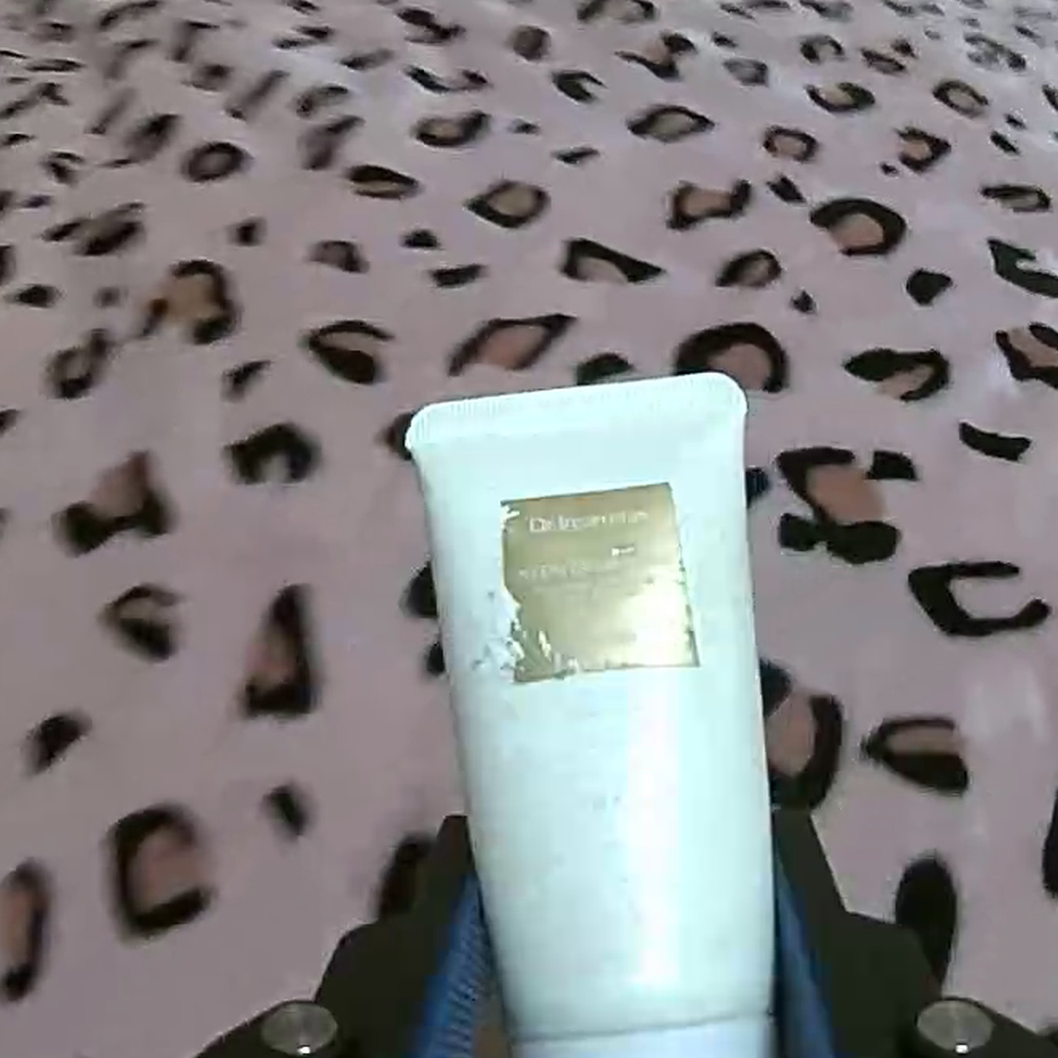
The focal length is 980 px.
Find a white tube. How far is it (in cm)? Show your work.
Position in the image: (587, 518)
Edge pixels: (470, 830), (767, 795)
Span in the image = √((767 − 470)² + (830 − 795)²) = 299 px
Actual span ≈ 3.2 cm
Depth = focal length × actual span ÷ span in the image = 980 × 3.2 ÷ 299 = 10.5 cm
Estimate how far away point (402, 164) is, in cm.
35.0
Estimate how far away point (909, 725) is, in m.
0.230
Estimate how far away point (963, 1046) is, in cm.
7.4
